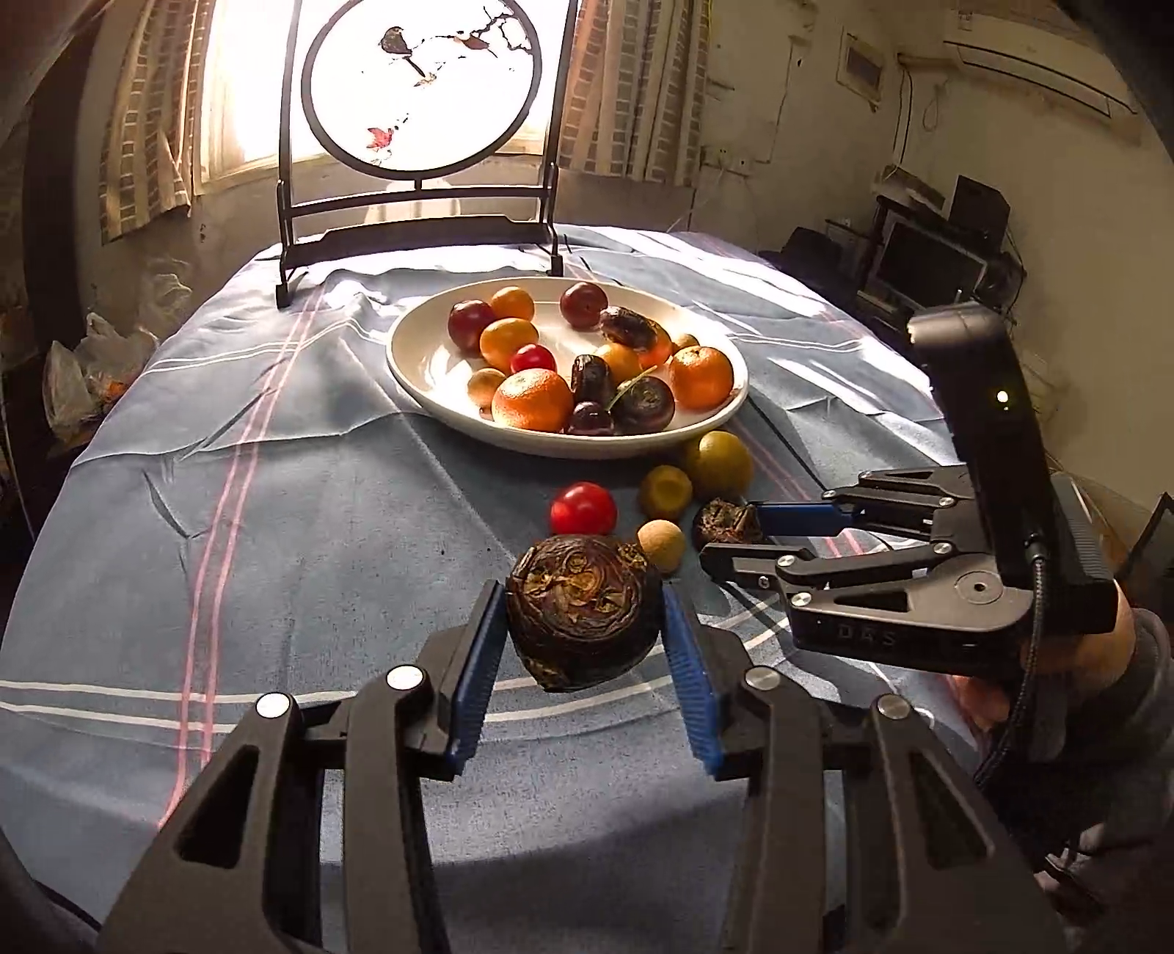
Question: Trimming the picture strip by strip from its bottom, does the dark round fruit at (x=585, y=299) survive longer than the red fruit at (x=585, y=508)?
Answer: yes

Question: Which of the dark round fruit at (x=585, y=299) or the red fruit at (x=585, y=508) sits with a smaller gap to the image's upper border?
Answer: the dark round fruit

